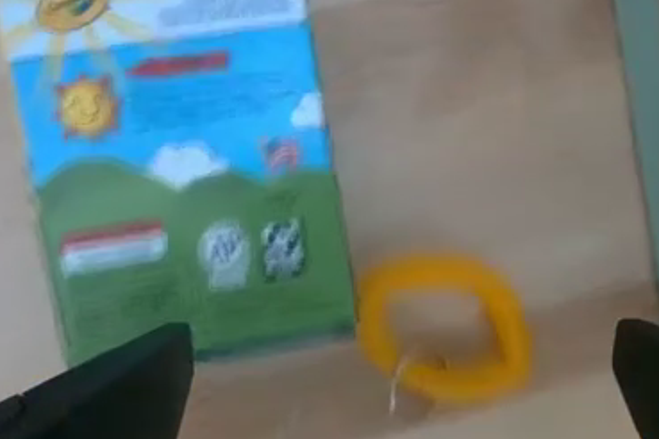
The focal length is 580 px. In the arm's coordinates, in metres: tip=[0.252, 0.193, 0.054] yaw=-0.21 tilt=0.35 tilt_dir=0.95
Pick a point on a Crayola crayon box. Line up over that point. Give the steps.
Crayola crayon box: at (152, 24)
Going straight down, the gripper lands at: (358, 299)
Gap right in the picture ~ -0.054 m
Gap up in the picture ~ 0.071 m
Picture right, in the arm's axes = (cos(yaw), sin(yaw)) = (cos(-0.21), sin(-0.21)) = (0.978, -0.208)
Picture up, in the arm's axes = (-sin(yaw), cos(yaw)) = (0.208, 0.978)
Move = gap right * picture right + gap up * picture up = -0.054 * (0.978, -0.208) + 0.071 * (0.208, 0.978) = (-0.038, 0.081) m
Target = tip + move = (0.252, 0.193) + (-0.038, 0.081) = (0.214, 0.274) m
Distance to move = sqrt((-0.038)**2 + 0.081**2) = 0.089 m
Lined up before the move (within 0.02 m)? 0.089 >= 0.02, so no
